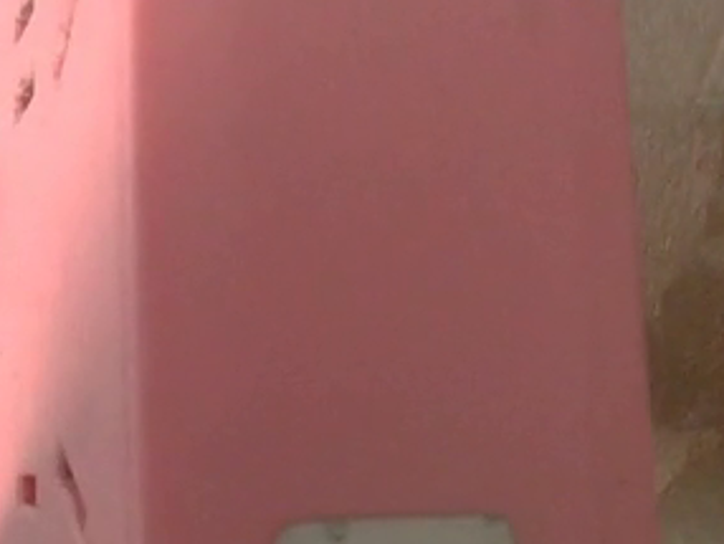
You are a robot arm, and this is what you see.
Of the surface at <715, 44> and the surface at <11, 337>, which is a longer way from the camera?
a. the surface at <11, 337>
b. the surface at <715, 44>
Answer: b
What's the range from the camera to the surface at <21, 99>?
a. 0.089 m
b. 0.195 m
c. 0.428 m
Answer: a
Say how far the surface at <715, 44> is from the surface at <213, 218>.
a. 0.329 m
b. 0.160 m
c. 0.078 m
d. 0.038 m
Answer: c
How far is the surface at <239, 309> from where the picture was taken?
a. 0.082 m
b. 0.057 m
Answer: b
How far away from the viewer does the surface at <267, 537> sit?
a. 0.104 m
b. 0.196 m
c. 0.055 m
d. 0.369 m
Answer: c
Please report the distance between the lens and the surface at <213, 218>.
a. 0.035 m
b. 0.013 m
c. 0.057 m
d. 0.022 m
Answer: c
